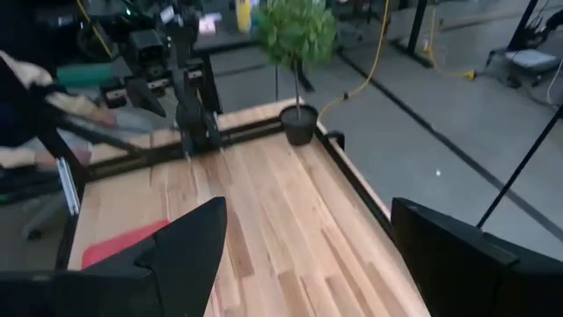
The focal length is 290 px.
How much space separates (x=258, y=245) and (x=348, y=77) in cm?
267.8

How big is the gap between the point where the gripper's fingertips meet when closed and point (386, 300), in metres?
0.56

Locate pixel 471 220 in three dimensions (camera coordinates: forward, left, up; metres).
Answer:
(1.669, -1.090, -0.365)

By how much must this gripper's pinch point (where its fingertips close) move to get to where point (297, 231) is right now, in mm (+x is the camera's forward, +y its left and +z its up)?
(588, -16, -158)

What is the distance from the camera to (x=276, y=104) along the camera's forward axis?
1108 mm

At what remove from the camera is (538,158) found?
202.4 cm

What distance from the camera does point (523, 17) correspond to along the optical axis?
287.3 centimetres

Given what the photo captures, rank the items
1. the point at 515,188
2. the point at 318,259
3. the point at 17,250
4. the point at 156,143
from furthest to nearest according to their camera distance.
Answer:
the point at 515,188
the point at 17,250
the point at 156,143
the point at 318,259

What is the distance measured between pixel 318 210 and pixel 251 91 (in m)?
2.34

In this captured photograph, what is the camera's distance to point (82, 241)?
2.313 ft

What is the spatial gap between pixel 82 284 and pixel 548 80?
3736 mm

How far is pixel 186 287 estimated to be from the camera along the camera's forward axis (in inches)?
2.82

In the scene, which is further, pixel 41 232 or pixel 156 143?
pixel 41 232

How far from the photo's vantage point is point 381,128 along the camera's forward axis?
2.35m

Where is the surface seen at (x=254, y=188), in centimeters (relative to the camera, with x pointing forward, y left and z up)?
(80.6, 9.0, -8.5)

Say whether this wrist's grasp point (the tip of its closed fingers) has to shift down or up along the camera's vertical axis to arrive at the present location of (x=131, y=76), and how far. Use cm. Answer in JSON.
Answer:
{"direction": "up", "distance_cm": 16.3}

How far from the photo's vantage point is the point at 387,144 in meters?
2.21

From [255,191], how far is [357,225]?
28.7 centimetres

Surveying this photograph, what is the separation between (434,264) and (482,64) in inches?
148.55

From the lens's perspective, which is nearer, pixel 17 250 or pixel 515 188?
pixel 17 250

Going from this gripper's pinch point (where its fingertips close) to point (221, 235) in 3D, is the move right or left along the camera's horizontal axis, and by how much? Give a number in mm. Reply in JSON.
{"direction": "left", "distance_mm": 33}

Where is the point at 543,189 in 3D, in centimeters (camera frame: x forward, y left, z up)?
(181.7, -164.6, -20.1)

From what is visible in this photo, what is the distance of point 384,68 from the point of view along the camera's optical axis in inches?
122.70

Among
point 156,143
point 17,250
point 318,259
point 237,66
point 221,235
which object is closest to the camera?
point 221,235

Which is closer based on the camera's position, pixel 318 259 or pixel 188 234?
pixel 188 234

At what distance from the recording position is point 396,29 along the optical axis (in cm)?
378.5

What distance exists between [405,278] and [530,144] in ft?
7.33
